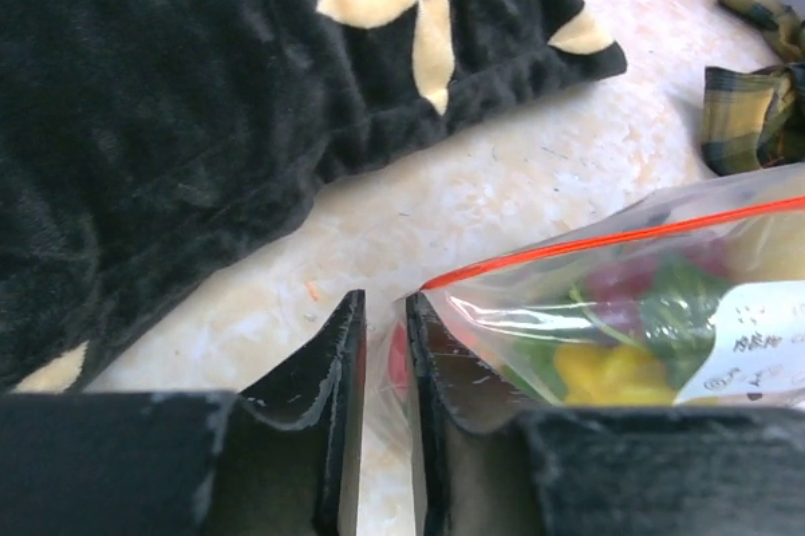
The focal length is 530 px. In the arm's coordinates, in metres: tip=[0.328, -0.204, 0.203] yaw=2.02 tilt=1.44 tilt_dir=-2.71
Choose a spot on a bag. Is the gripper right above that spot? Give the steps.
Bag: pixel (690, 337)
Where the gripper would land: (347, 441)
Offset right in the picture ≈ 0.110 m
Offset up in the picture ≈ 0.006 m
Picture right, in the arm's axes = (cos(yaw), sin(yaw)) = (cos(2.02), sin(2.02)) = (-0.434, 0.901)
Picture up, in the arm's axes = (-sin(yaw), cos(yaw)) = (-0.901, -0.434)
Move = offset right × picture right + offset up × picture up = 0.110 × (-0.434, 0.901) + 0.006 × (-0.901, -0.434) = (-0.053, 0.097) m
Goal = tip + move = (0.328, -0.204) + (-0.053, 0.097) = (0.275, -0.107) m
Distance to move = √((-0.053)² + 0.097²) = 0.111 m
Lined up (within 0.02 m)? 0.111 ≥ 0.02, so no
